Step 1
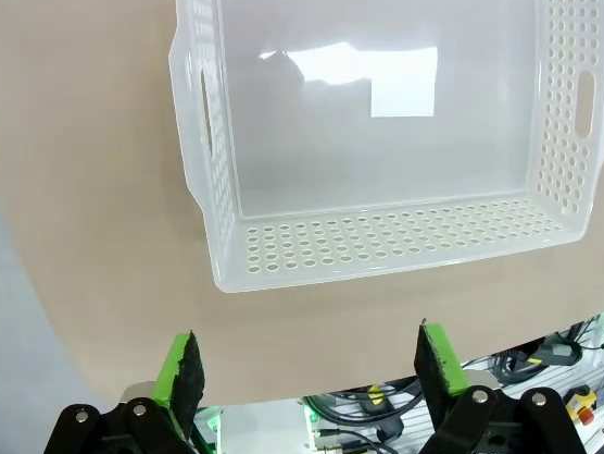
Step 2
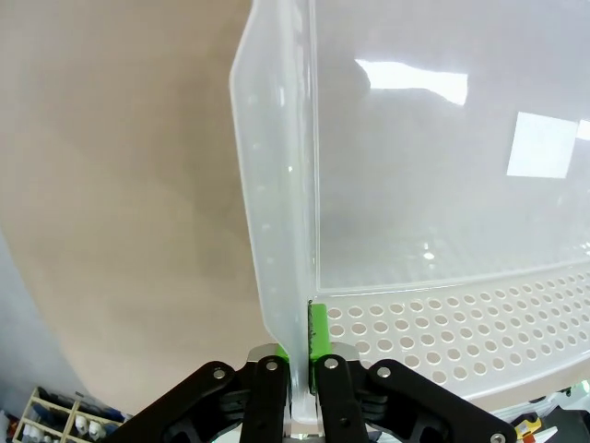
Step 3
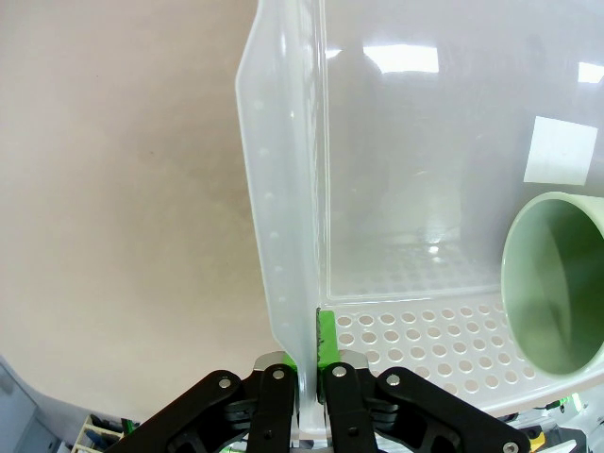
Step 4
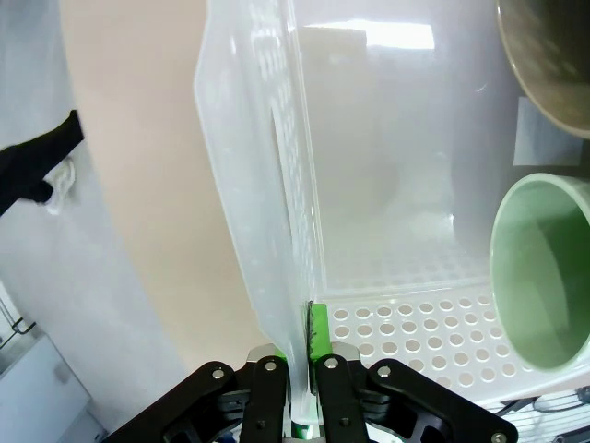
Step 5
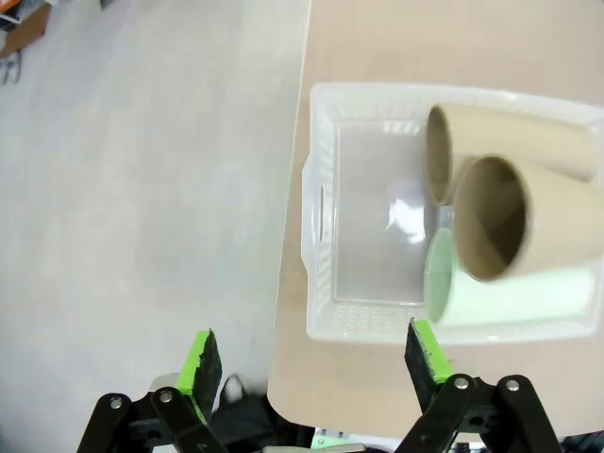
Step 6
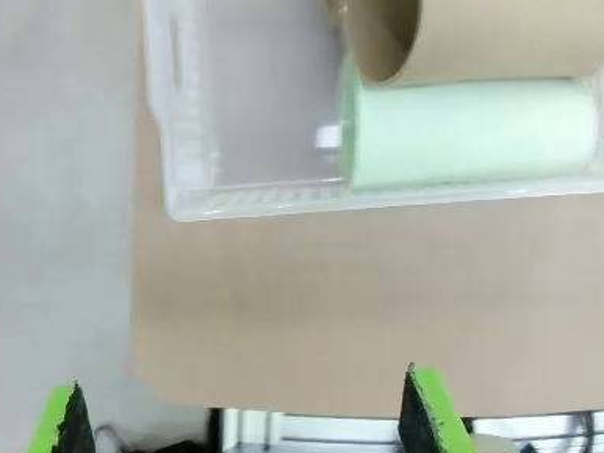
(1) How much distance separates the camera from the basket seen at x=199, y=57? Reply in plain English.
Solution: The depth is 39.8 cm.
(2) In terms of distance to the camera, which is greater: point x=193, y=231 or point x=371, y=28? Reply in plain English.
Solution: The more distant is point x=193, y=231.
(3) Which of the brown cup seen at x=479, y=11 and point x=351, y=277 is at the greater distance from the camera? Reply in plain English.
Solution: Point x=351, y=277 is the farther one.
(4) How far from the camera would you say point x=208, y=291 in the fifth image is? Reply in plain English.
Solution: Roughly 138.9 cm.
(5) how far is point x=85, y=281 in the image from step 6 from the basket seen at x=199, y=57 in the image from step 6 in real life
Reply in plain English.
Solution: roughly 110.4 cm
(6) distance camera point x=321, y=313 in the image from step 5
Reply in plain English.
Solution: Point x=321, y=313 in the image from step 5 sits about 32.5 cm away.
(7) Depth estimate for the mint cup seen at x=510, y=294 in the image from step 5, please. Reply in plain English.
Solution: Estimated at 23.6 cm.
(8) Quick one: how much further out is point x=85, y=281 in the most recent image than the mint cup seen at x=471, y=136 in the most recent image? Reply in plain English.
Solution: 104.1 cm.
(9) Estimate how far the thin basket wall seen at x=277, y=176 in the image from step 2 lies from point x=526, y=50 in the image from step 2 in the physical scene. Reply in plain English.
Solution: Just about 14.0 cm.
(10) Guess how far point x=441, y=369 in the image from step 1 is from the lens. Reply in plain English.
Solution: Estimated at 10.6 cm.
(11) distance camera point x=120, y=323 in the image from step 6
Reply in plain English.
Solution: I'd say 136.9 cm.
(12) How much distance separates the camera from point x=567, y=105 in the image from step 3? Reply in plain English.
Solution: It's roughly 13.7 cm from the lens.
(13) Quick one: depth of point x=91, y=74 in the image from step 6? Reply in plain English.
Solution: Roughly 130.7 cm from the viewpoint.
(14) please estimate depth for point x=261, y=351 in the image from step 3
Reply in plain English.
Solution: About 23.8 cm from the camera.
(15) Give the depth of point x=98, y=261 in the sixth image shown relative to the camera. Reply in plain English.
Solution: Roughly 135.2 cm.
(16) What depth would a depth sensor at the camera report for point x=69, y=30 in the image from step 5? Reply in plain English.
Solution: Close to 149.2 cm.
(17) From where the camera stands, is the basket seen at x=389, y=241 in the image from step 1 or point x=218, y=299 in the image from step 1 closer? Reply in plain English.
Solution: Pretty sure it's the basket seen at x=389, y=241 in the image from step 1.
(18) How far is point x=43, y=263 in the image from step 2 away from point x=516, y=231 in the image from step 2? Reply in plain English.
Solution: About 30.7 cm, straight-line.
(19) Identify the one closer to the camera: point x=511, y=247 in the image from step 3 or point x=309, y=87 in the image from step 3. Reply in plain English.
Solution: The closer one is point x=309, y=87 in the image from step 3.
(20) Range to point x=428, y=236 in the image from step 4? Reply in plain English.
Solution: 20.7 cm from the camera.
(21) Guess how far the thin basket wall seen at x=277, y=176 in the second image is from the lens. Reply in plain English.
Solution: I'd say 8.5 cm.
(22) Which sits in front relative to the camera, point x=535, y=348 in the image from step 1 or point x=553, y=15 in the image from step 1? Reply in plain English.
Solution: Point x=553, y=15 in the image from step 1, by the look of it.
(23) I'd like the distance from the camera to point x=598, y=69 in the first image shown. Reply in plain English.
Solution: Close to 21.2 cm.
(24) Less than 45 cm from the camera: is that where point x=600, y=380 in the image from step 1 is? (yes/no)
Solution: No.
